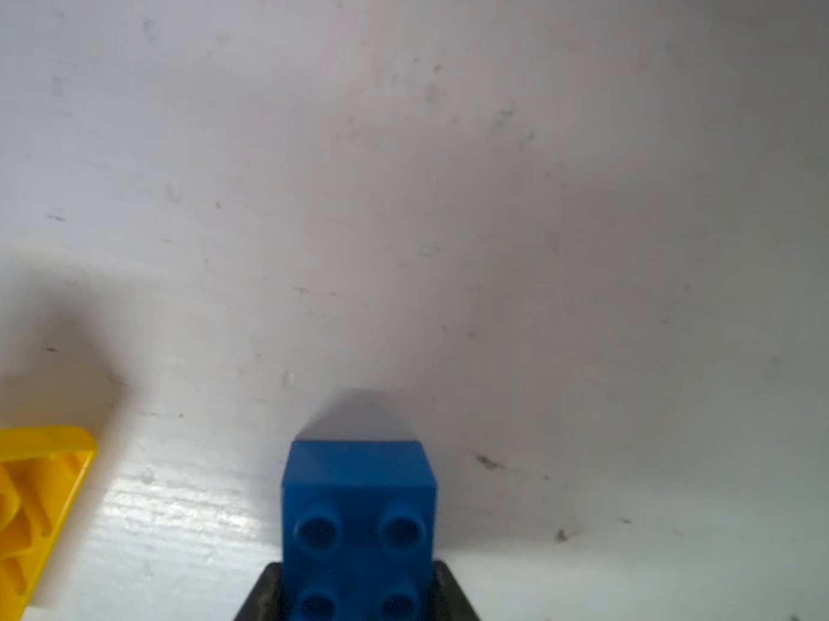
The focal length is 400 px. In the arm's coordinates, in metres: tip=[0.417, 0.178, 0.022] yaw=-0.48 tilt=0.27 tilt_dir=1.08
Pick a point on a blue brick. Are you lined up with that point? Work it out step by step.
Blue brick: at (360, 491)
Spot straight below the gripper: (358, 583)
Gap right in the image ≈ 0.000 m
Gap up in the image ≈ 0.028 m
Image right, in the arm's axes = (cos(yaw), sin(yaw)) = (cos(-0.48), sin(-0.48)) = (0.887, -0.462)
Image up, in the arm's axes = (-sin(yaw), cos(yaw)) = (0.462, 0.887)
Move = gap right × image right + gap up × image up = 0.000 × (0.887, -0.462) + 0.028 × (0.462, 0.887) = (0.013, 0.025) m
Target = tip + move = (0.417, 0.178) + (0.013, 0.025) = (0.430, 0.203) m
Distance to move = √(0.013² + 0.025²) = 0.028 m
Lined up (within 0.02 m)? 0.028 ≥ 0.02, so no
